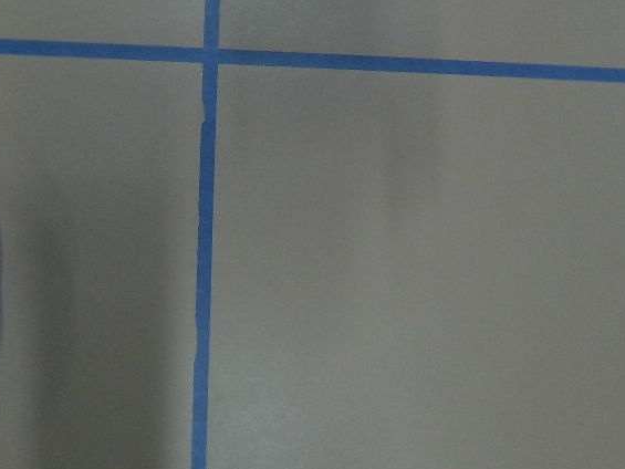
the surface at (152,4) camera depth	33.4 centimetres
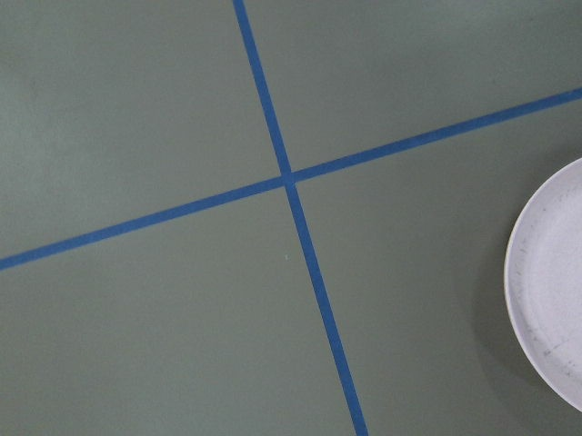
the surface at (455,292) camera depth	36.8 centimetres
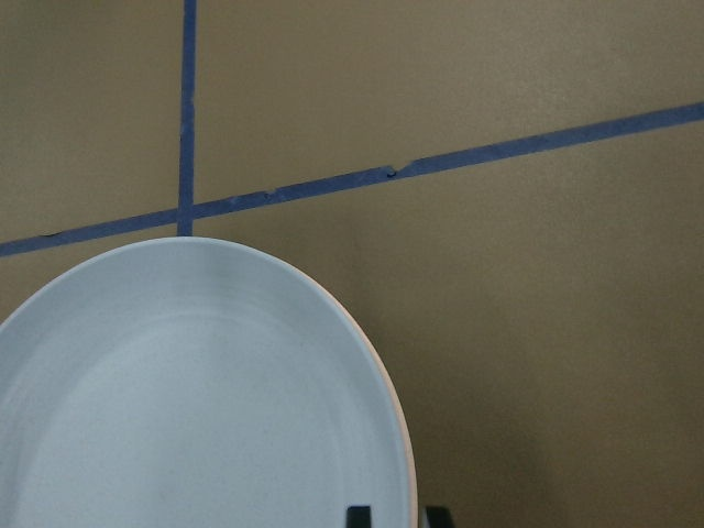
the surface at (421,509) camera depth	22.4 centimetres
